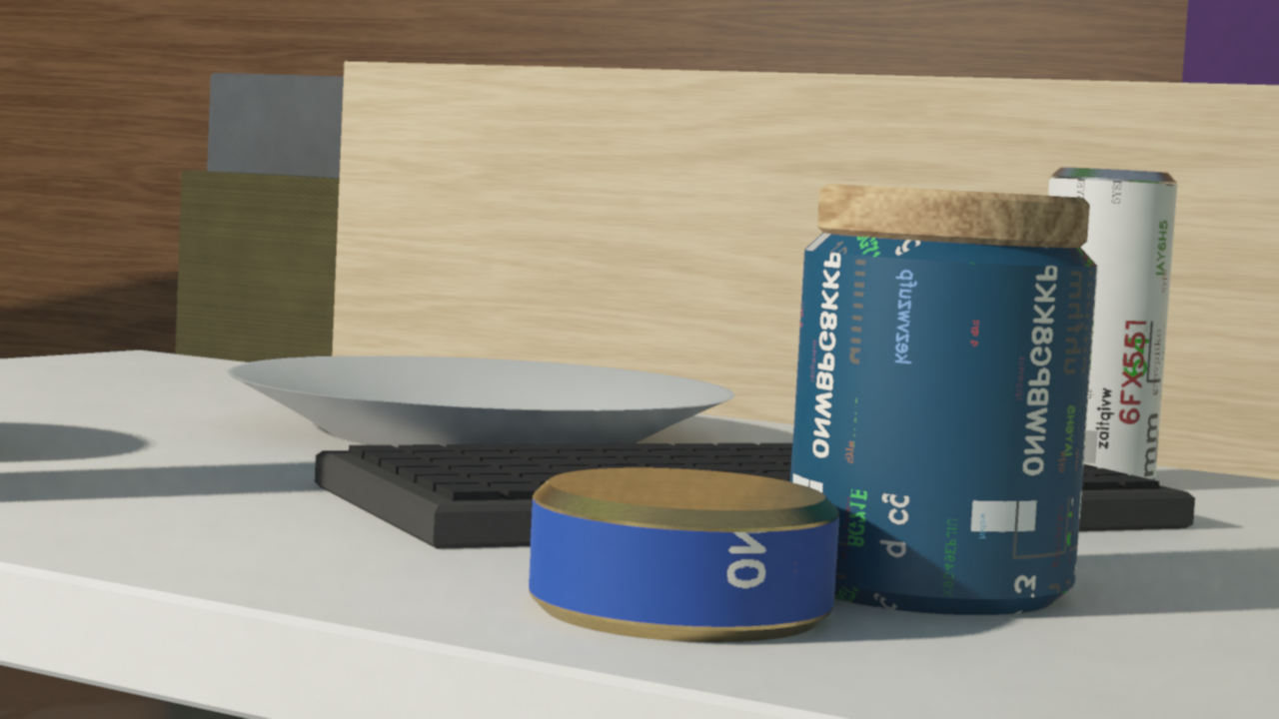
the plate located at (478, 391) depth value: 106 centimeters.
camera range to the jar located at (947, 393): 61 centimeters.
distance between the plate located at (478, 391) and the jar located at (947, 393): 48 centimeters.
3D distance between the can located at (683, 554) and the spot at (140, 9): 320 centimeters.
